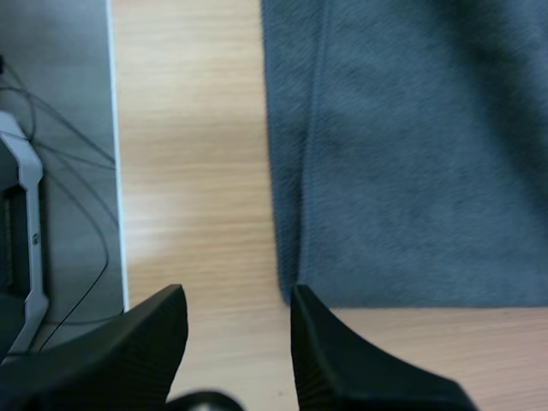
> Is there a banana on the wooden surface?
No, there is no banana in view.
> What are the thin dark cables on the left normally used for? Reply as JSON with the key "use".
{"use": "carrying power or data"}
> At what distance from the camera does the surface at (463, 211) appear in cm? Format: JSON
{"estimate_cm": 18.9}
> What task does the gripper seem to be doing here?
It seems to be getting ready to grasp or fold a blue-grey cloth on a wooden surface.
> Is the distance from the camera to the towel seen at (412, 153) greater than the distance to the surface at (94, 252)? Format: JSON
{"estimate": false}
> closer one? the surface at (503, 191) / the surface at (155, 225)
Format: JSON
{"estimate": "surface at (155, 225)"}
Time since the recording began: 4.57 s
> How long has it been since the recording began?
4.57 s
